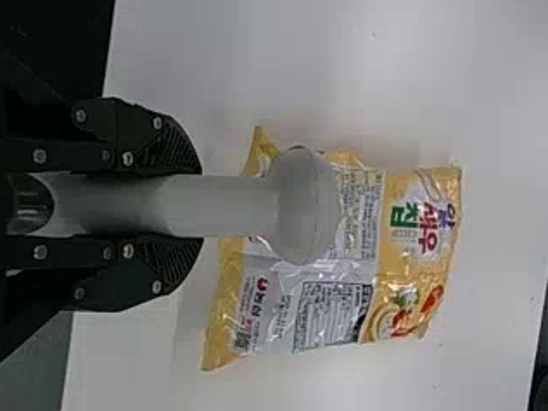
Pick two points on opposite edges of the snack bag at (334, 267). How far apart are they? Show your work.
Actual span ≈ 15.6 cm
Edge pixels: (323, 345), (351, 154)
Apparent span = √((351 − 323)² + (345 − 154)²) = 193 px
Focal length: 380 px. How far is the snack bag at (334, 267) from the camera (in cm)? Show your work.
Depth = focal length × actual span ÷ apparent span = 380 × 15.6 ÷ 193 = 30.7 cm
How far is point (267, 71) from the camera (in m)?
0.314
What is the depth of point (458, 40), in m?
0.424
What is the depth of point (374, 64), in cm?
37.0
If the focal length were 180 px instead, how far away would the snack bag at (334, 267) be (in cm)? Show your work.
Depth = focal length × actual span ÷ apparent span = 180 × 15.6 ÷ 193 = 14.5 cm
